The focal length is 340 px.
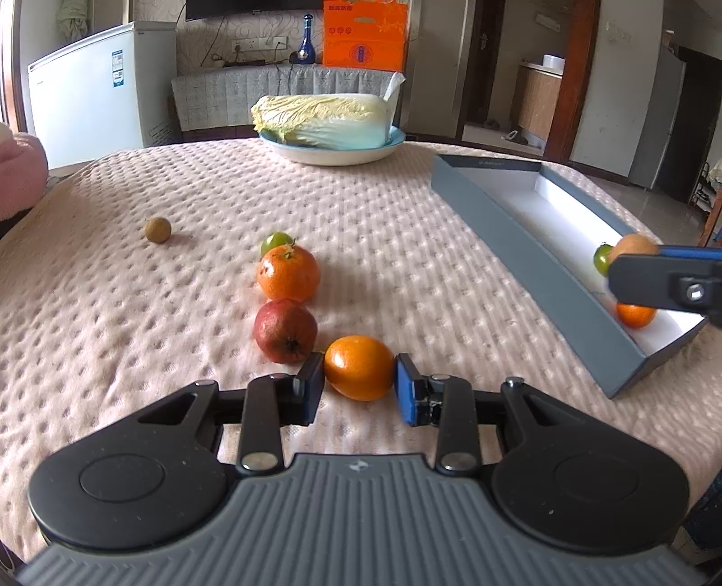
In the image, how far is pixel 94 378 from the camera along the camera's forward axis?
0.485 ft

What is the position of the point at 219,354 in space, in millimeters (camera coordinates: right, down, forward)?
(-81, 41, 178)

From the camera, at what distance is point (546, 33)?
2397 millimetres

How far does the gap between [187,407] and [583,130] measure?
2941mm

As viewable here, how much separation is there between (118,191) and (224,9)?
1.895 meters

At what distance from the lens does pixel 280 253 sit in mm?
202

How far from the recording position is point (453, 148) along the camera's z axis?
52.7 centimetres

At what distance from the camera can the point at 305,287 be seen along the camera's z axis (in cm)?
20.4

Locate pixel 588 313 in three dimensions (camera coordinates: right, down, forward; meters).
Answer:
(0.145, 0.020, 0.178)

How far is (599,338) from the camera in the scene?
0.169 meters

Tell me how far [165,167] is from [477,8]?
2.148 metres

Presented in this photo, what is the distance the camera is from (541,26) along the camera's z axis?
235.6 cm

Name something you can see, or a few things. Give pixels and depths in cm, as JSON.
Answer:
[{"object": "napa cabbage", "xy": [325, 121], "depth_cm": 40.1}, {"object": "small orange", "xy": [359, 366], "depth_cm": 13.8}, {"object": "grey box", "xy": [510, 225], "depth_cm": 24.7}, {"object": "tangerine", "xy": [289, 278], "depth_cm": 19.8}, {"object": "red apple", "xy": [285, 330], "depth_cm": 16.4}, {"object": "small brown fruit", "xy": [158, 230], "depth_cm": 25.1}]

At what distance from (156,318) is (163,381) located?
5.2 cm

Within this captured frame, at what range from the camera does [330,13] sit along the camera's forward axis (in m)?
1.231

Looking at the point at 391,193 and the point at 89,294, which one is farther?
the point at 391,193

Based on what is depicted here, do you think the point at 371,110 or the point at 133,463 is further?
the point at 371,110

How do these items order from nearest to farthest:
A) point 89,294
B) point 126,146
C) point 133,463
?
point 133,463 < point 89,294 < point 126,146
